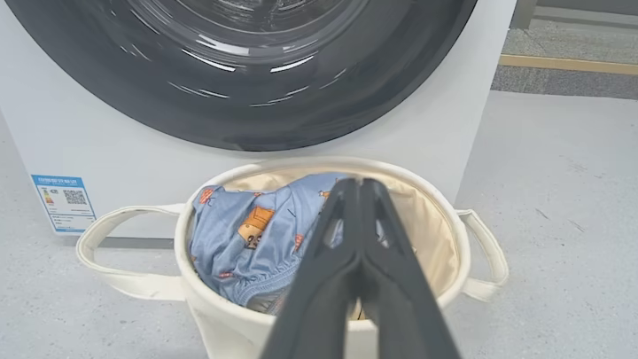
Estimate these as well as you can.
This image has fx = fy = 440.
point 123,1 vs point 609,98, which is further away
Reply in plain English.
I think point 609,98.
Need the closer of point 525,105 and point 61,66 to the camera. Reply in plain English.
Going with point 61,66.
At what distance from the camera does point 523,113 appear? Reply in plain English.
Roughly 1149 millimetres.
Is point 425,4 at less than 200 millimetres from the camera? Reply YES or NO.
NO
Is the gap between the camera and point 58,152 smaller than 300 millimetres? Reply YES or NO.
NO
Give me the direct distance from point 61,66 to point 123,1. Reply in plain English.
The distance is about 97 millimetres.
